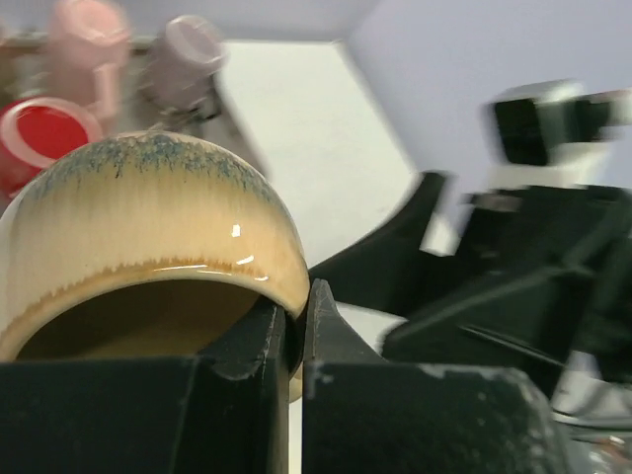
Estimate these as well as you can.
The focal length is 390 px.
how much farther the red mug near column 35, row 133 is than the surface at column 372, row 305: 9 centimetres
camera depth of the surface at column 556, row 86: 20 centimetres
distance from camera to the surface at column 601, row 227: 16 centimetres
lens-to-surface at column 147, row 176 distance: 10 centimetres
